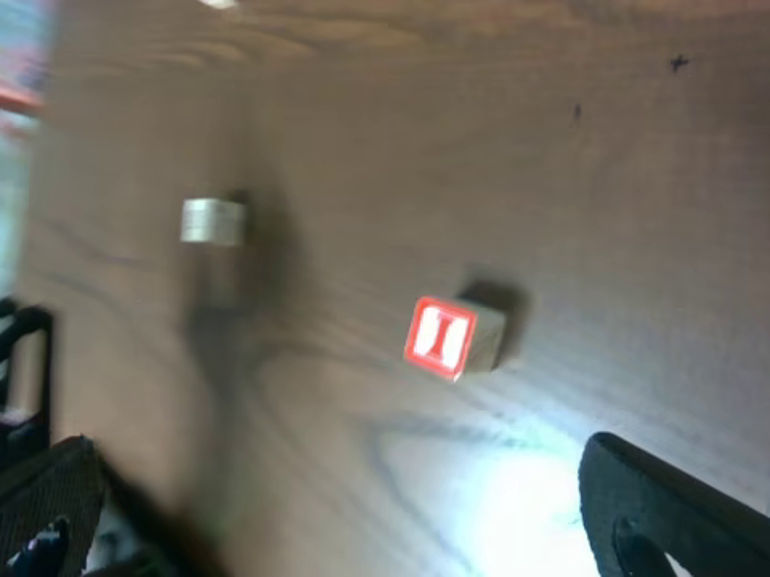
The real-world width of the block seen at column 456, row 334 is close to 4 cm.
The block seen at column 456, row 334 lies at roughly 22 cm from the camera.
